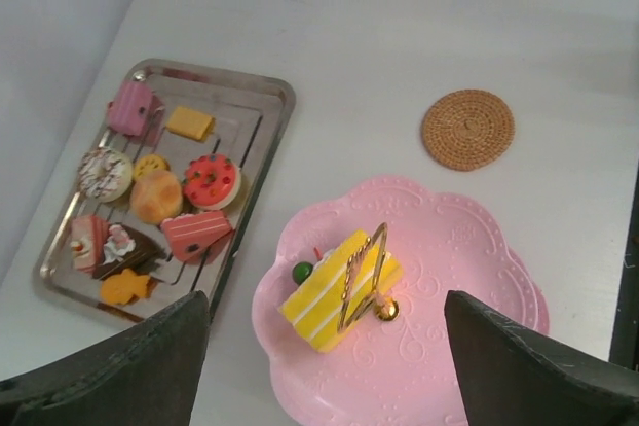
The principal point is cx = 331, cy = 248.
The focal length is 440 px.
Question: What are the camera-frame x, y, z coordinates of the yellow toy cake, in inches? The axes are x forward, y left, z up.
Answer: (9.5, 0.4, -1.2)

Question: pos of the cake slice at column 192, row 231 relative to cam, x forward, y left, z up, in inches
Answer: (19.8, 6.2, 0.8)

